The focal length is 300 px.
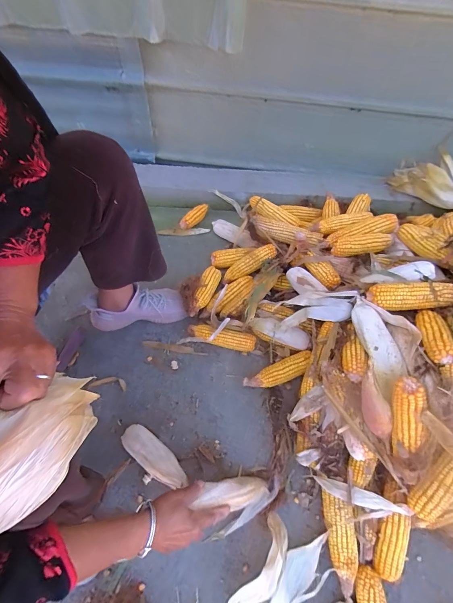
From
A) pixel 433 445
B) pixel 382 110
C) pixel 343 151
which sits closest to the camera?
pixel 433 445

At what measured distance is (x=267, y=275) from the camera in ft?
2.525

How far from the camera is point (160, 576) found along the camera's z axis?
533mm

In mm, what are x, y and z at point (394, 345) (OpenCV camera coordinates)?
(309, 80, 546)

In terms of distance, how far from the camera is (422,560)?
564mm

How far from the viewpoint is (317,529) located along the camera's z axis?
575mm

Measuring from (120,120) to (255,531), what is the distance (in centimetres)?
116.2

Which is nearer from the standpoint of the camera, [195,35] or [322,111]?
[195,35]

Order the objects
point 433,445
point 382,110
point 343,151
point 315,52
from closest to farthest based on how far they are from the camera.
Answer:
1. point 433,445
2. point 315,52
3. point 382,110
4. point 343,151

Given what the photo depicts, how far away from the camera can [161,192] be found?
96.7 cm

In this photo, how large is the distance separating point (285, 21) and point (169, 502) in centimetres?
106.3

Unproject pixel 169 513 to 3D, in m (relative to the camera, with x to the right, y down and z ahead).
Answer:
(-0.083, 0.308, 0.432)

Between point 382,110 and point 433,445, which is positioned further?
point 382,110

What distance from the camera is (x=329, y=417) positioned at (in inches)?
23.18

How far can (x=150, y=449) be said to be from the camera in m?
0.584

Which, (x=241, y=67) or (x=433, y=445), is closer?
(x=433, y=445)

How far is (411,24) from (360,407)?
35.15 inches

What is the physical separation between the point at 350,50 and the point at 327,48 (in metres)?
0.059

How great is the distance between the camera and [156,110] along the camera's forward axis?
938mm

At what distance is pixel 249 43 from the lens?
791 mm

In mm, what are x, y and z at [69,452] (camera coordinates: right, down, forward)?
(-145, 139, 274)

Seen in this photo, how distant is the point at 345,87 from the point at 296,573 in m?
1.159

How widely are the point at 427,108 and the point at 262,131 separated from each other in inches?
18.84
